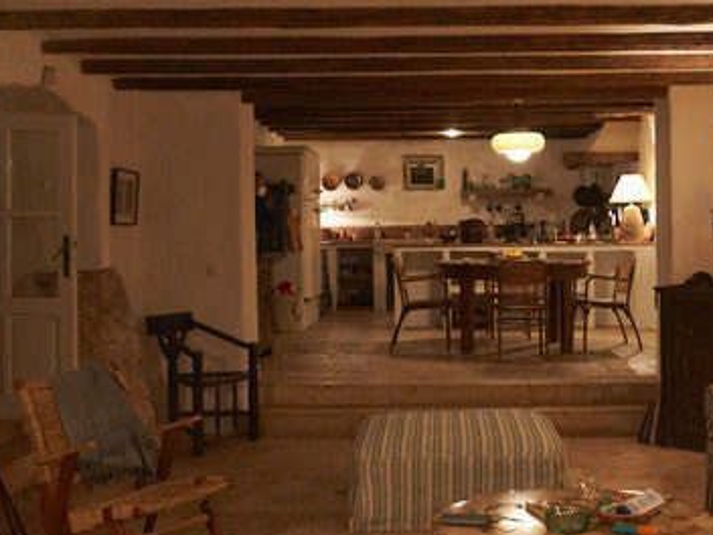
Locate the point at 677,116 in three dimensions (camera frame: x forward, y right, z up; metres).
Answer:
(7.39, 2.49, 1.17)

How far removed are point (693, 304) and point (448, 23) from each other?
9.33 ft

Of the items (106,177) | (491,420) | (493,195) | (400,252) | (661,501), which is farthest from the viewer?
(493,195)

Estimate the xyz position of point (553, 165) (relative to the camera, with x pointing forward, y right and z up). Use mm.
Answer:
(13696, 2809, 1455)

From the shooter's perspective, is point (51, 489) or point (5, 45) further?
point (5, 45)

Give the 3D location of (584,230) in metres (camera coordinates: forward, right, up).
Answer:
(12.59, 2.98, 0.49)

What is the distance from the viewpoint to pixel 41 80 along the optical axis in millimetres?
5955

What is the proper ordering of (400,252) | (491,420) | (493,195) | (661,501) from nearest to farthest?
(661,501) < (491,420) < (400,252) < (493,195)

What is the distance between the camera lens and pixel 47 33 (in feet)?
19.2

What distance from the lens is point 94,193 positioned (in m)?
6.89

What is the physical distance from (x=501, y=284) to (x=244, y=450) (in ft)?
8.95

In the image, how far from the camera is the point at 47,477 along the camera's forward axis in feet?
14.0

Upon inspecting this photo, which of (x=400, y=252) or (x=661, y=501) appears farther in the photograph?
(x=400, y=252)

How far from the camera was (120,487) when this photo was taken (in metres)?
6.17

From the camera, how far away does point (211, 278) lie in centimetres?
769

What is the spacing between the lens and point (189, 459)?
683 centimetres

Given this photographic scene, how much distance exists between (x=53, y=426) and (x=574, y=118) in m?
7.74

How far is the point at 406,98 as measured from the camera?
7.88 m

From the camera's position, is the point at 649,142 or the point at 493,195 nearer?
the point at 649,142

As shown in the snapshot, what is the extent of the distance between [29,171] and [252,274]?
7.06ft

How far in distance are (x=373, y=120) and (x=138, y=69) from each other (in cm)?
482

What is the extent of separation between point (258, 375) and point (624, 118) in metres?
5.46

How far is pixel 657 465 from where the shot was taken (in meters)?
6.20
